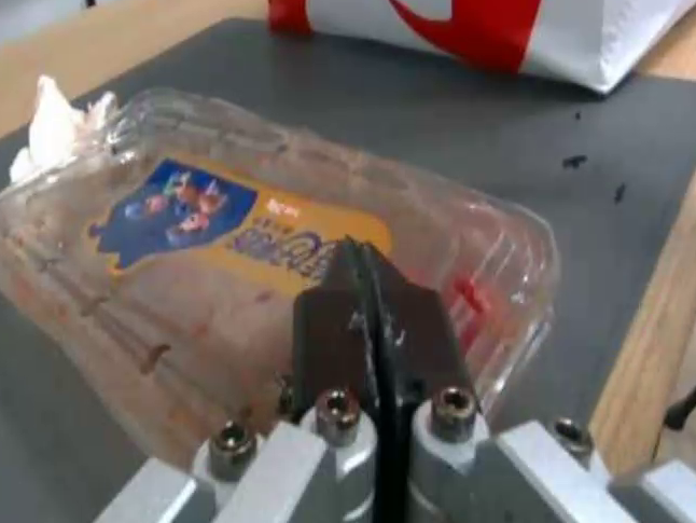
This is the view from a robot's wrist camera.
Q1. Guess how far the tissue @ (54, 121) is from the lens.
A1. 0.273 m.

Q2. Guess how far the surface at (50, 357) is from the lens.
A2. 0.194 m.

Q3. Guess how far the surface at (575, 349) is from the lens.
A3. 0.169 m.

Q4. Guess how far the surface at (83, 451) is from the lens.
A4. 0.163 m.

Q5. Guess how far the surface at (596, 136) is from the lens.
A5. 0.256 m.

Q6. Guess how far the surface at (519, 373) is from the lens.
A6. 0.166 m.

